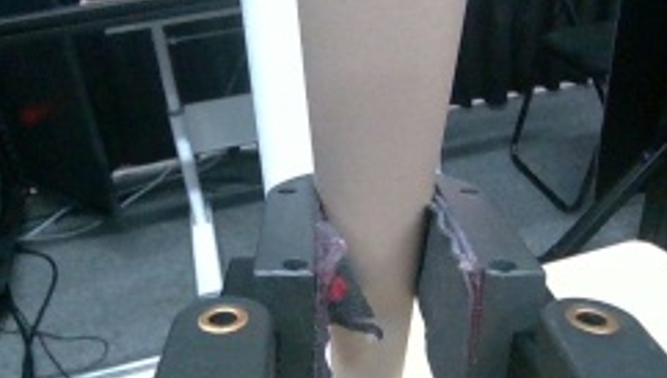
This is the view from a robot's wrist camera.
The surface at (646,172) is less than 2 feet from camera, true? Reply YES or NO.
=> NO
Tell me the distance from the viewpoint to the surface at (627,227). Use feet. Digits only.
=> 5.4
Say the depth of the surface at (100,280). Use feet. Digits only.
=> 5.2
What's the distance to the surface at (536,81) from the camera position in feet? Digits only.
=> 8.0
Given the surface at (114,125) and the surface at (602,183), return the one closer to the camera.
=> surface at (602,183)
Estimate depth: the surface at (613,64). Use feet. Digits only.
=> 4.4
